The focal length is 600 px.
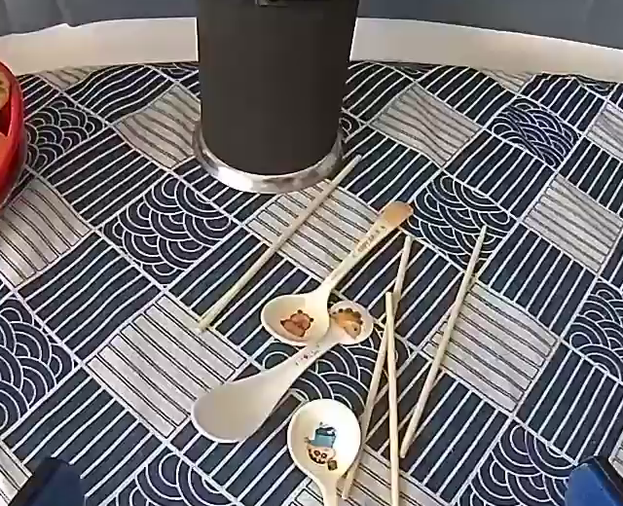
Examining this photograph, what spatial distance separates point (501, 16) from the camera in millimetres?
571

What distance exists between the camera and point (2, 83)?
0.36 meters

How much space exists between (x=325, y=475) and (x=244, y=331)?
0.11 meters

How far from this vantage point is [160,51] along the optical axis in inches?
21.17

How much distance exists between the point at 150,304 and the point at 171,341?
3.1cm

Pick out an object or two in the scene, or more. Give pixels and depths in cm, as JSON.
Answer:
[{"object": "black holder", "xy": [277, 66], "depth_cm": 37.0}]

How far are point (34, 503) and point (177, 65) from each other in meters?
0.48

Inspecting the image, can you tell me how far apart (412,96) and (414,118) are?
2.9 cm

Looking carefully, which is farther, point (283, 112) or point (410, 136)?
point (410, 136)

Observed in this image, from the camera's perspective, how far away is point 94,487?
1.012 feet

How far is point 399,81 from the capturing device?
0.53 m

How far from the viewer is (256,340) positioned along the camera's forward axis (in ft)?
1.23

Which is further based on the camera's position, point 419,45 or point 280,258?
point 419,45

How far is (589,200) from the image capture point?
47.1 centimetres

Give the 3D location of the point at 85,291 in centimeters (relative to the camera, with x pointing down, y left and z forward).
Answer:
(2.4, 15.2, 38.2)

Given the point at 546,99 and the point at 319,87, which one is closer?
the point at 319,87

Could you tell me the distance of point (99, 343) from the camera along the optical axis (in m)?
0.36

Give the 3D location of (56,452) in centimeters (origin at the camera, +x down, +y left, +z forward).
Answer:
(11.6, 15.1, 31.7)
